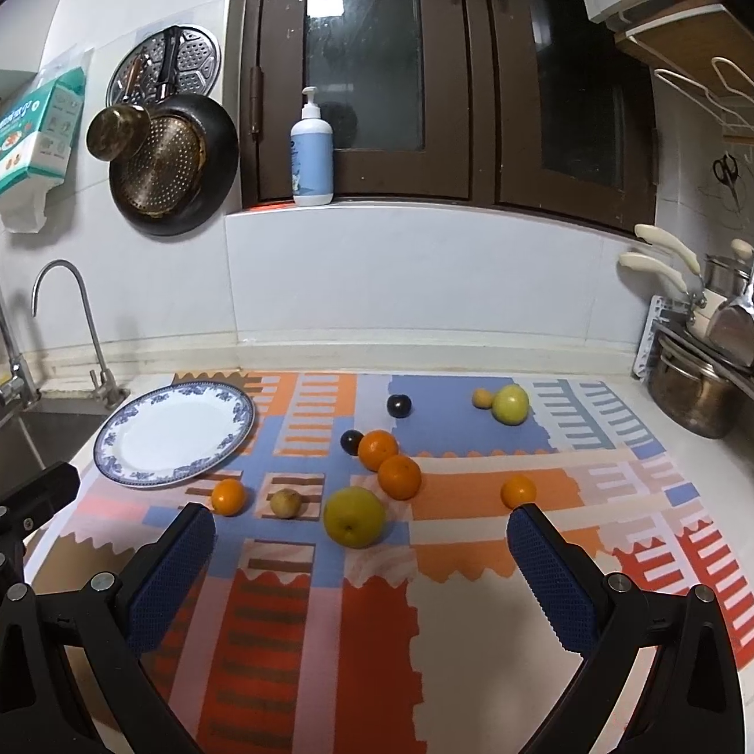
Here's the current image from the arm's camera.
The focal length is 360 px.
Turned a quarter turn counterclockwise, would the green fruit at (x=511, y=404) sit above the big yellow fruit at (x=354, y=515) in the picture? Yes.
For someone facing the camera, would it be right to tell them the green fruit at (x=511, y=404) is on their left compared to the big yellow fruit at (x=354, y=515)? Yes.
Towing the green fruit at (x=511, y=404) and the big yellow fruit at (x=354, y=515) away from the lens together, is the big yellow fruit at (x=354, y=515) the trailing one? Yes.
